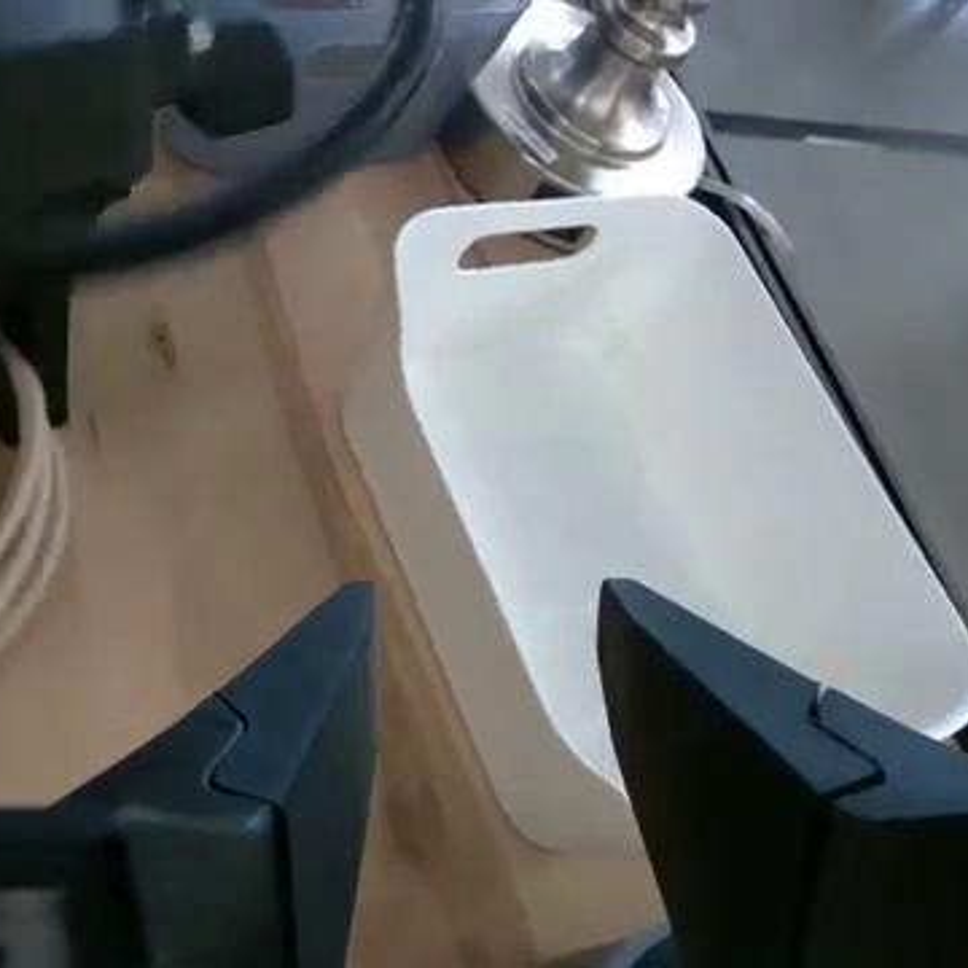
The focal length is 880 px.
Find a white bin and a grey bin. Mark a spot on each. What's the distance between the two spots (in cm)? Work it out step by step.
White bin: pixel (600, 439), depth ≈ 35.3 cm
Grey bin: pixel (332, 79), depth ≈ 31.2 cm
Difference in the image plane ≈ 16.4 cm
Depth difference = 35.3 - 31.2 = 4.1 cm
Total distance = sqrt(difference in the image plane^2 + depth difference^2) = sqrt(16.4^2 + 4.1^2) = 16.9 cm
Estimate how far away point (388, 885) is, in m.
0.252
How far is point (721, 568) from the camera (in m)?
0.336
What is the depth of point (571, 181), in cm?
36.5
